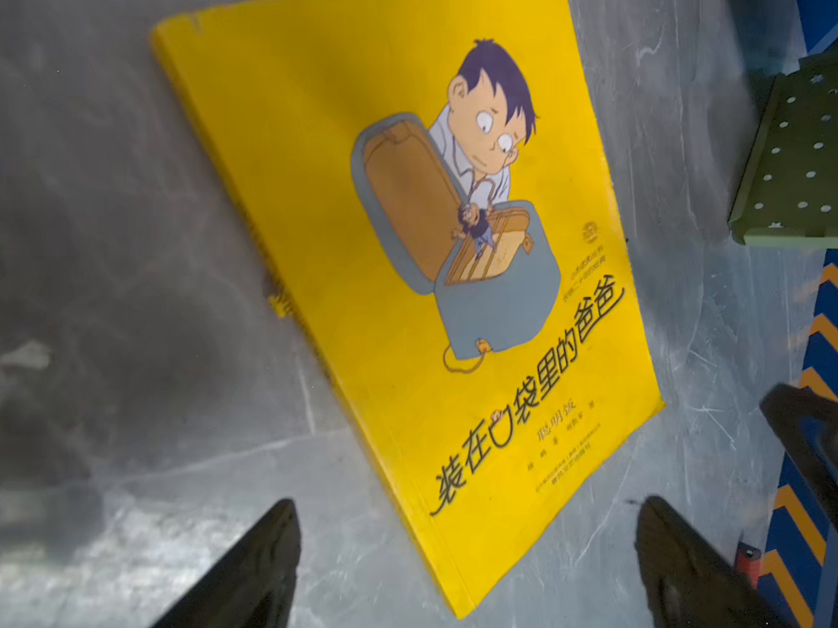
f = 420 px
1. For a student exercise: find the displacement, in the gripper frame, from the fingertips to the yellow book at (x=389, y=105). Answer in cm. Leave out the unit. Use signs: + is right and up and forward.
(-2.4, 7.6, 8.0)
